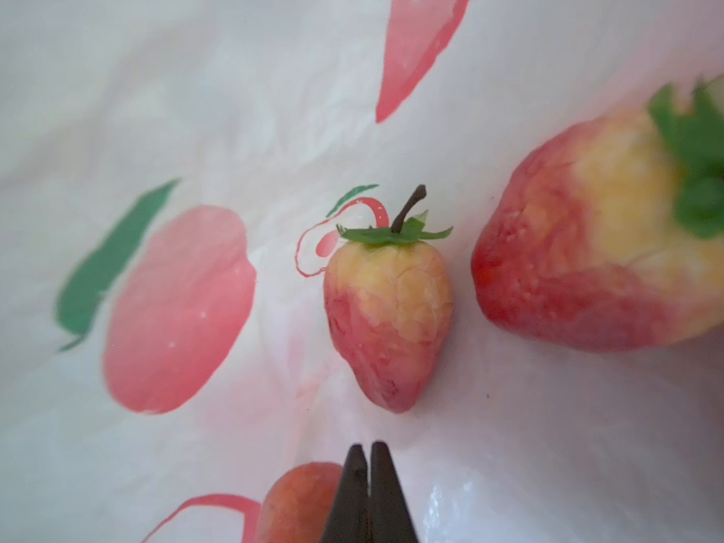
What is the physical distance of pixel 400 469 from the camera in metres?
0.15

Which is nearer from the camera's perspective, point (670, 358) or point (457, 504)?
point (670, 358)

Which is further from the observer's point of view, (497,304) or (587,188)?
(497,304)

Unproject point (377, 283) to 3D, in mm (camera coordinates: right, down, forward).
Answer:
(6, 4, 117)

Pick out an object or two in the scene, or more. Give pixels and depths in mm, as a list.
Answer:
- small red-yellow strawberry [387, 308]: 116 mm
- larger strawberry [609, 234]: 71 mm

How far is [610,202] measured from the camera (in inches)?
2.81

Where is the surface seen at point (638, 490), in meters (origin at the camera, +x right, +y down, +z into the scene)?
(0.078, 0.058, 0.096)

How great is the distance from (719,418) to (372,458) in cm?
8.9

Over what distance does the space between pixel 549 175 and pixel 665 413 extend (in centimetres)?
7.1

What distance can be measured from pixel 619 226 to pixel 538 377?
65 millimetres

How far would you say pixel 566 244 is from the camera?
78 mm

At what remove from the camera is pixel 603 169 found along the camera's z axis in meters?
0.07

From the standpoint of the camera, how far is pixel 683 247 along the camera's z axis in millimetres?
65

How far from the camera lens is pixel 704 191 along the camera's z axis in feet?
0.21

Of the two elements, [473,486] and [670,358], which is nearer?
[670,358]

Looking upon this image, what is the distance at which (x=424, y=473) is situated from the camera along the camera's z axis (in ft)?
0.48

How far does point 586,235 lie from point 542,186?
1.6cm

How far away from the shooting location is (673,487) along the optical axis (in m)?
0.09
